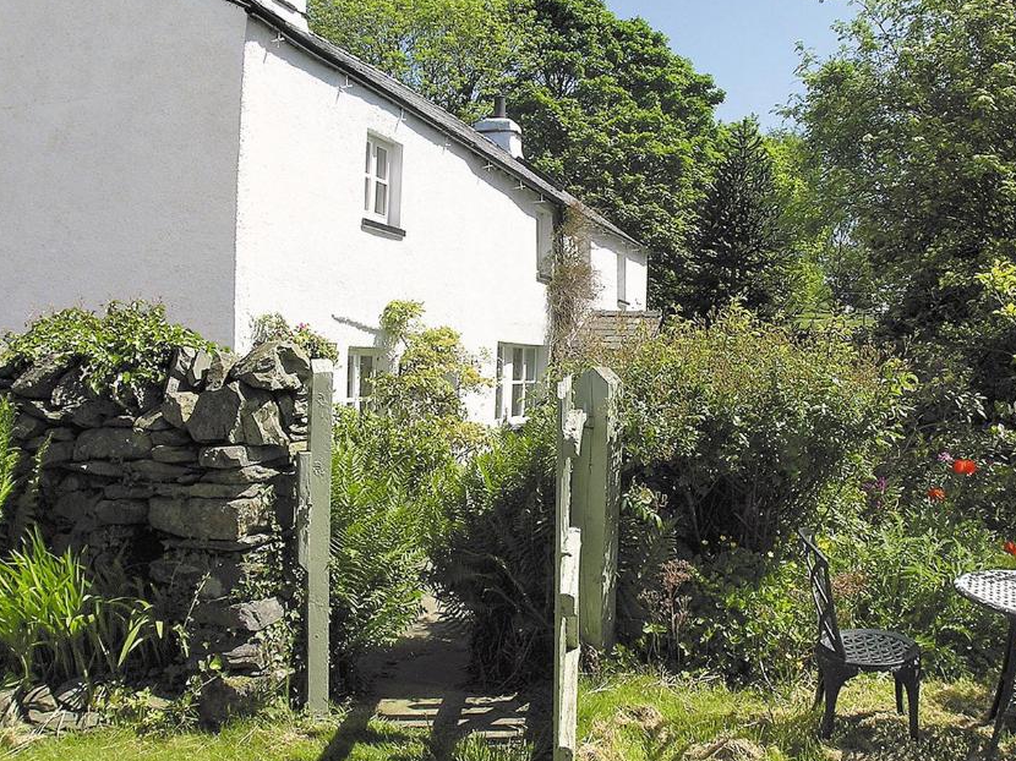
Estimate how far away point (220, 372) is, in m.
4.62
